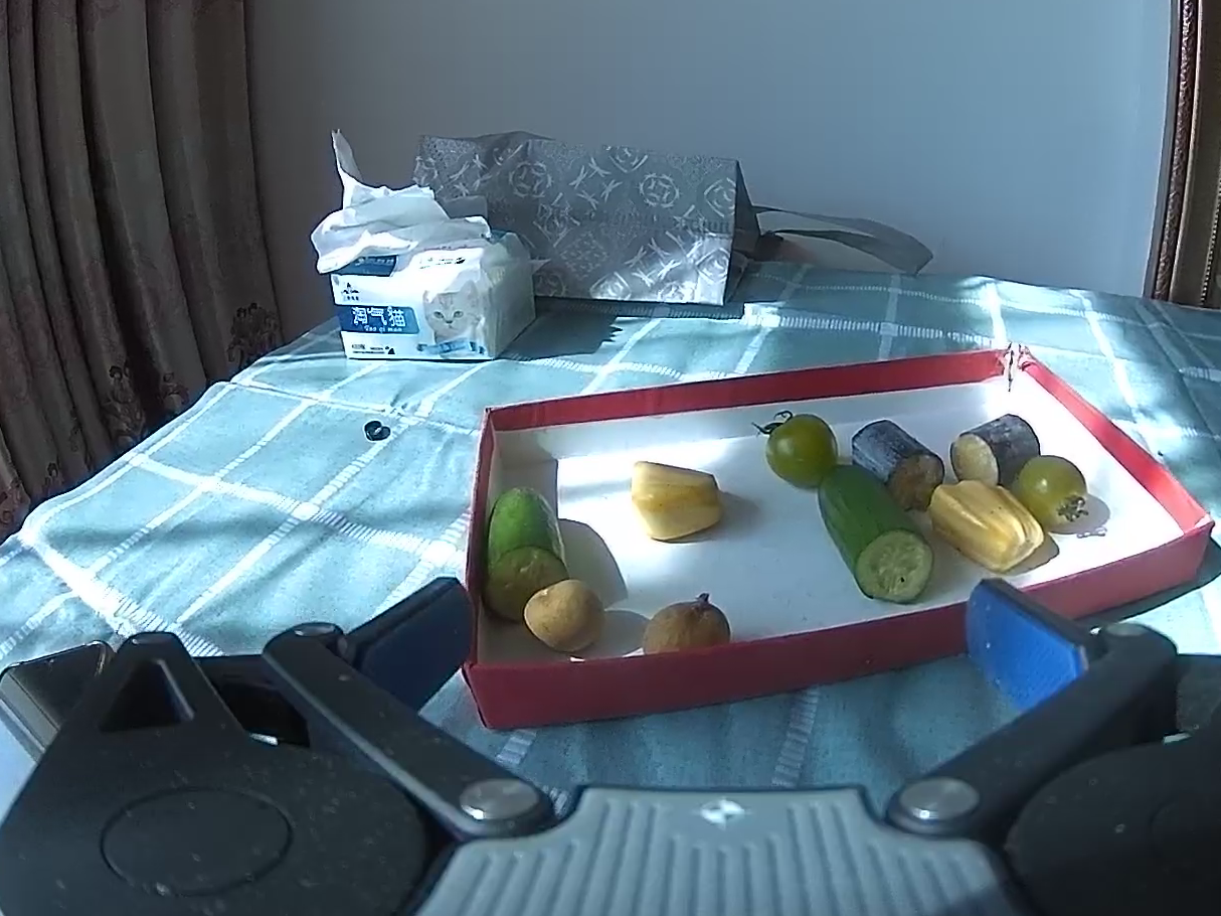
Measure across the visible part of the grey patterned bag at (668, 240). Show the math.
Actual size ≈ 11.7 cm
Opposite edges: (661, 302), (680, 155)
Apparent size = √((680 - 661)² + (302 - 155)²) = 148 px
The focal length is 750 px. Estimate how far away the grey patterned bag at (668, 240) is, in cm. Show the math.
Depth = focal length × actual size / apparent size = 750 × 11.7 / 148 = 59.3 cm
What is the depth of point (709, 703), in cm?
24.8
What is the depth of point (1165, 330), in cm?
57.5
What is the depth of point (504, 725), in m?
0.236
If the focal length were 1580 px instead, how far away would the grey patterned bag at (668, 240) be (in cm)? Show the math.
Depth = focal length × actual size / apparent size = 1580 × 11.7 / 148 = 124.9 cm
